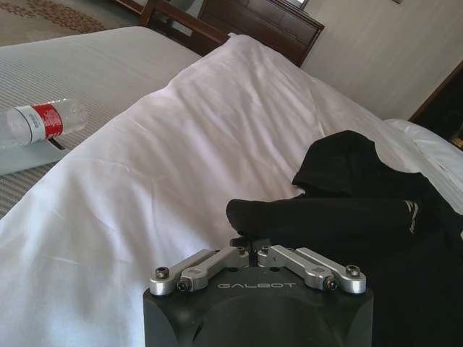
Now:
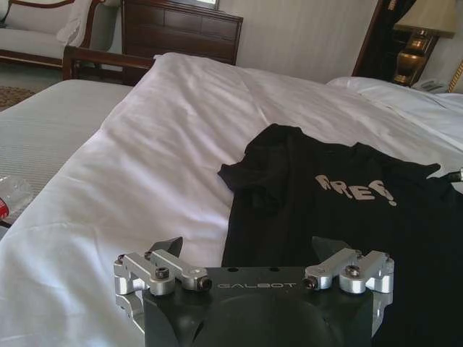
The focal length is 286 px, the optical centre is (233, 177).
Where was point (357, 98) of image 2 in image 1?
[412, 146]
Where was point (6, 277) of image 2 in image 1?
[68, 199]
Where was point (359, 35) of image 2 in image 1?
[432, 84]
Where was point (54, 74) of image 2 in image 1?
[129, 17]
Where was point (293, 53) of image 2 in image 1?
[358, 77]
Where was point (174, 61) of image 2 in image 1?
[248, 46]
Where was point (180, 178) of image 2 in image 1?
[236, 163]
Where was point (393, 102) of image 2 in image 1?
[447, 163]
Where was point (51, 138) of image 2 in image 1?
[113, 76]
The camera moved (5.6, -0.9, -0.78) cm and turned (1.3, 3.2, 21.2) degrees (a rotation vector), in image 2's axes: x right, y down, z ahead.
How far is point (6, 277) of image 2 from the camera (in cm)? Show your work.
In image 1: (68, 199)
Lens distortion: small
Corrected for the turn = (68, 199) rotated by (-1.3, -3.2, -21.2) degrees = (67, 270)
Shift in x = 67 − 6 = 61 px
Pixels from centre = 67 − 233 = -166 px
Depth = (focal length × move right − pixels from centre × move ahead) ÷ shift = (286 × 5.6 − (-166) × (-0.78)) ÷ 61 = (1601.6 − 129.48) ÷ 61 = 1472.12 ÷ 61 = 24.1 cm
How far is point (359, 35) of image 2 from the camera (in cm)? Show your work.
In image 1: (432, 84)
Lens distortion: small
Corrected for the turn = (432, 84) rotated by (-1.3, -3.2, -21.2) degrees = (365, 34)
Shift in x = 365 − 359 = 6 px, too small to triangulate
Estimated depth ≈ 342.5 cm
